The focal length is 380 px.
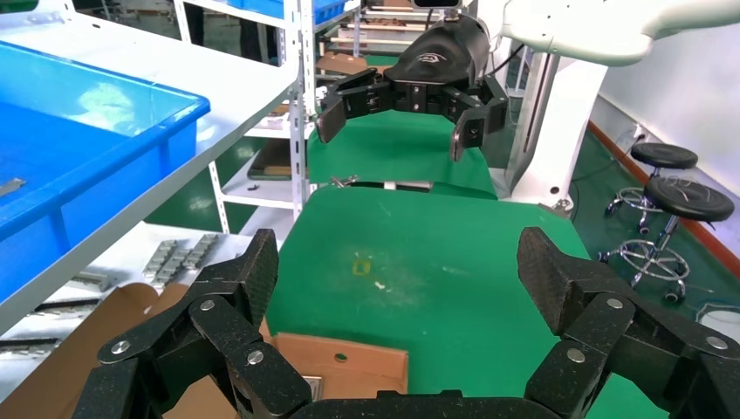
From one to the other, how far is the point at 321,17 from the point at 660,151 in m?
1.977

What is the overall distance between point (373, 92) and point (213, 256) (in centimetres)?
69.9

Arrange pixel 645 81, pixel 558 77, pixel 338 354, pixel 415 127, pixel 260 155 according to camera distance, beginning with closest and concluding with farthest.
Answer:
pixel 338 354
pixel 415 127
pixel 558 77
pixel 260 155
pixel 645 81

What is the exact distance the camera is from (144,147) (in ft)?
1.067

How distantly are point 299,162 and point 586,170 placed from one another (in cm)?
269.5

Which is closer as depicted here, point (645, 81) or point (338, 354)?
point (338, 354)

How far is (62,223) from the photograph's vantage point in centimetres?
26.8

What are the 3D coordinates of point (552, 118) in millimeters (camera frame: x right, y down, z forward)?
(812, -429, 1688)

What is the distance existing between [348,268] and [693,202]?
5.582 ft

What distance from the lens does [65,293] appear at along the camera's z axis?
74.9 centimetres

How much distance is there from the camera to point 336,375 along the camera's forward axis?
1.661 feet

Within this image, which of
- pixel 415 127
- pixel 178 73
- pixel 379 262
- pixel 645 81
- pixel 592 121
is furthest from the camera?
pixel 592 121

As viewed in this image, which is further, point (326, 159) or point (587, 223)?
point (587, 223)

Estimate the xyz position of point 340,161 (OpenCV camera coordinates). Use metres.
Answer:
(-0.106, -0.182, 1.325)

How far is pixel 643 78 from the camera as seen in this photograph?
2826mm

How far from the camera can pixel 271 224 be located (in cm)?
177.3

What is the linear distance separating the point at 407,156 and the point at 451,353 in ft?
2.873

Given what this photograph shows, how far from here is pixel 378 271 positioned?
685mm

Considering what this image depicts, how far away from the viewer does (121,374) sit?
0.268 ft

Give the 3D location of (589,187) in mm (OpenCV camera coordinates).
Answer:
(1524, -188, 2635)

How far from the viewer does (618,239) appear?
2.129m

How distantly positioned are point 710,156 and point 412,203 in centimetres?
232.9

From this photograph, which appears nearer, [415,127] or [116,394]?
[116,394]
